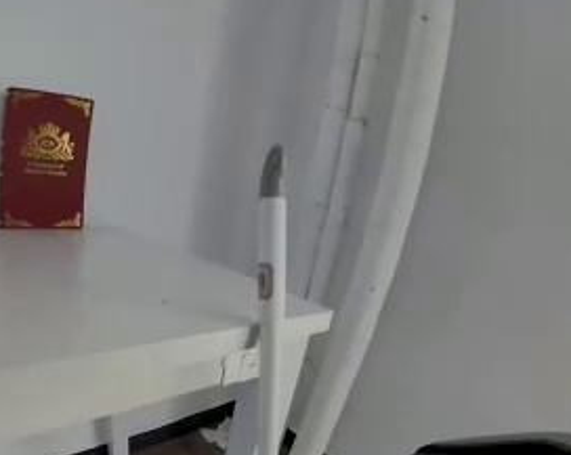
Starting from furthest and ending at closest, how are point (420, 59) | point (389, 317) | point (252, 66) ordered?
point (252, 66)
point (389, 317)
point (420, 59)

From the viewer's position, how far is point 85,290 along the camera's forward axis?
26.0cm

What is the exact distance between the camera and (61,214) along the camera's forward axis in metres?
0.57

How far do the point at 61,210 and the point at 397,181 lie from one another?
27.09 inches

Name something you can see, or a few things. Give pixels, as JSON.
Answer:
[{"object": "broom", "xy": [271, 321]}]

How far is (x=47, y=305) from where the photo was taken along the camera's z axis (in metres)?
0.21

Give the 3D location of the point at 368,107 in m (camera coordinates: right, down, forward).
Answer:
(0.186, -0.271, 0.728)

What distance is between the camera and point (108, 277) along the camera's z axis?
31.1 cm

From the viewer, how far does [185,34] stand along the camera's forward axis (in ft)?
2.53

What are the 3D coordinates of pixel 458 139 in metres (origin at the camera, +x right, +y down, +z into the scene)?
(0.427, -0.231, 0.779)

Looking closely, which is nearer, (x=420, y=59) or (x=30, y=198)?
(x=30, y=198)

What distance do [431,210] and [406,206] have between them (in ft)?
0.61

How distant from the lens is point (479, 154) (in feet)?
2.44

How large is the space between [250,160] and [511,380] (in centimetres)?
92.8

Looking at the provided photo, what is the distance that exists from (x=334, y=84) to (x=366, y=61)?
0.289ft

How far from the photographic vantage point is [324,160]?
768 mm

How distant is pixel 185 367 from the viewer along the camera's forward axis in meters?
0.22

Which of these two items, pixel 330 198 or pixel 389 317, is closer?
pixel 330 198
